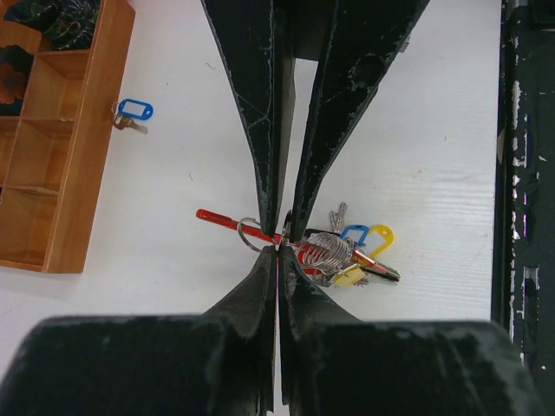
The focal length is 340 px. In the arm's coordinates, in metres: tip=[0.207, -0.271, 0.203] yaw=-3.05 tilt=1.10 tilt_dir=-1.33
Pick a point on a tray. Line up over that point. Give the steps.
Tray: pixel (87, 156)
Where the gripper would land: (328, 263)
Error right in the image ~ -0.273 m
Error up in the image ~ 0.124 m
Image right, in the arm's axes = (cos(yaw), sin(yaw)) = (cos(-3.05), sin(-3.05)) = (-0.996, -0.091)
Image up, in the arm's axes = (-sin(yaw), cos(yaw)) = (0.091, -0.996)
Move = error right * image right + error up * image up = -0.273 * (-0.996, -0.091) + 0.124 * (0.091, -0.996) = (0.283, -0.099) m
Target = tip + move = (0.207, -0.271) + (0.283, -0.099) = (0.490, -0.370) m
Length of the move = sqrt(0.283**2 + (-0.099)**2) = 0.300 m
Lined up before moving (within 0.02 m)? 0.300 >= 0.02, so no
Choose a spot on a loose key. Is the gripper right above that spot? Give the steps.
Loose key: pixel (133, 113)
Where the gripper would land: (328, 263)
Error right in the image ~ -0.237 m
Error up in the image ~ 0.185 m
Image right, in the arm's axes = (cos(yaw), sin(yaw)) = (cos(-3.05), sin(-3.05)) = (-0.996, -0.091)
Image up, in the arm's axes = (-sin(yaw), cos(yaw)) = (0.091, -0.996)
Move = error right * image right + error up * image up = -0.237 * (-0.996, -0.091) + 0.185 * (0.091, -0.996) = (0.253, -0.163) m
Target = tip + move = (0.207, -0.271) + (0.253, -0.163) = (0.460, -0.434) m
Length of the move = sqrt(0.253**2 + (-0.163)**2) = 0.301 m
Lined up (within 0.02 m)? 0.301 >= 0.02, so no
